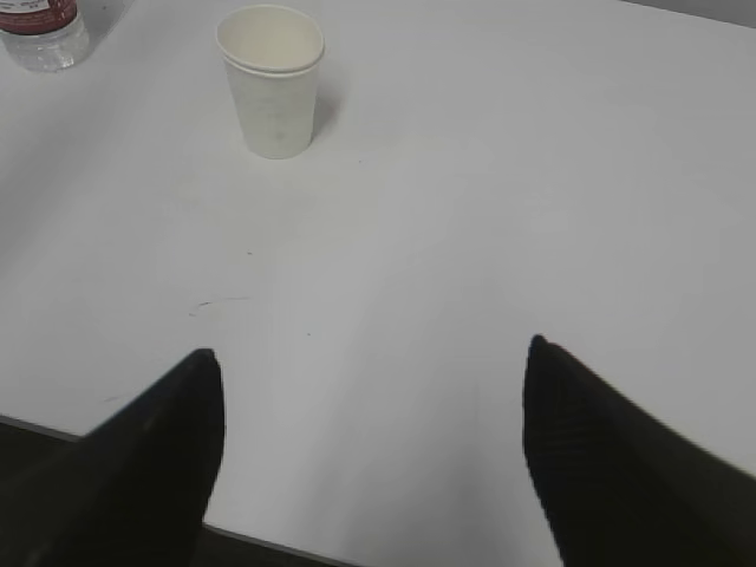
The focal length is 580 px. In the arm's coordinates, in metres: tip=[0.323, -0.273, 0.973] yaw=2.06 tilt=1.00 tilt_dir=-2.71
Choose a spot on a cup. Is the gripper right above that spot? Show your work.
Cup: at (272, 46)
Where the gripper would land: (332, 537)
Error right in the image ≈ -0.054 m
Error up in the image ≈ 0.321 m
Image right, in the arm's axes = (cos(yaw), sin(yaw)) = (cos(2.06), sin(2.06)) = (-0.470, 0.883)
Image up, in the arm's axes = (-sin(yaw), cos(yaw)) = (-0.883, -0.470)
Move = error right · image right + error up · image up = -0.054 · (-0.470, 0.883) + 0.321 · (-0.883, -0.470) = (-0.258, -0.199) m
Target = tip + move = (0.323, -0.273) + (-0.258, -0.199) = (0.065, -0.472) m
Length of the move = √((-0.258)² + (-0.199)²) = 0.326 m
Lined up (within 0.02 m)? 0.326 ≥ 0.02, so no
